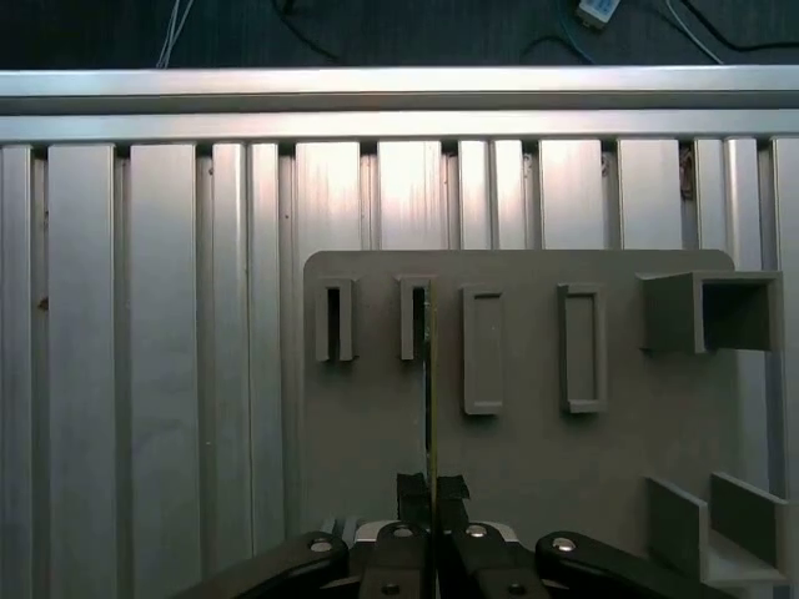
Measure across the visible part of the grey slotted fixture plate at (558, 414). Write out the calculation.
Physical size ≈ 20.7 cm
Edges: (303, 417), (735, 417)
Size in the image = 735 − 303 = 432 px
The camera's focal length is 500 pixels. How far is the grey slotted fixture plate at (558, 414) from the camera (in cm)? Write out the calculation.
Distance from the camera = focal length × physical size ÷ size in the image = 500 × 20.7 ÷ 432 = 24.0 cm
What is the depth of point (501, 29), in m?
1.102
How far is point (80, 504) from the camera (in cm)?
23.2
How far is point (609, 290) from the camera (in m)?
0.235
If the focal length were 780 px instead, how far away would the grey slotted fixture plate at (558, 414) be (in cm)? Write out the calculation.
Distance from the camera = focal length × physical size ÷ size in the image = 780 × 20.7 ÷ 432 = 37.4 cm
